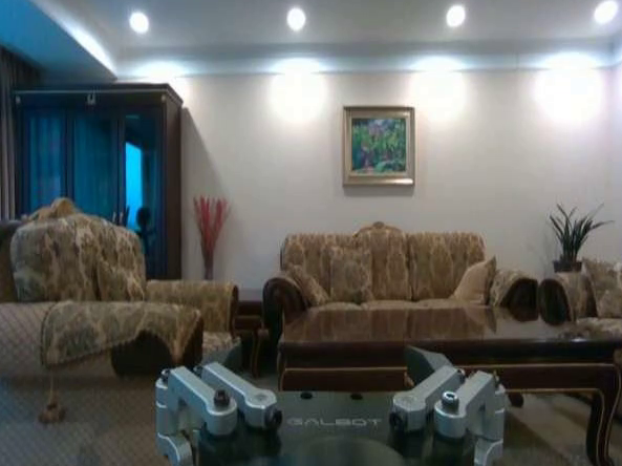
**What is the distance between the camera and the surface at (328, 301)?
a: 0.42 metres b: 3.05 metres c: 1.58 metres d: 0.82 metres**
b

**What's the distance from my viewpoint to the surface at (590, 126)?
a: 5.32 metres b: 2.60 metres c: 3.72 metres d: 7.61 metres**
c

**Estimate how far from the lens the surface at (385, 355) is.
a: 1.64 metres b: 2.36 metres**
a

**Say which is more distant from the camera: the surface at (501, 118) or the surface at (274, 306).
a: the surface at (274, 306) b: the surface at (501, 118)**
b

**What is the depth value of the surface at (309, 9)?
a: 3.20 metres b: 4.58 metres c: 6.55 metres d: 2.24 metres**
a

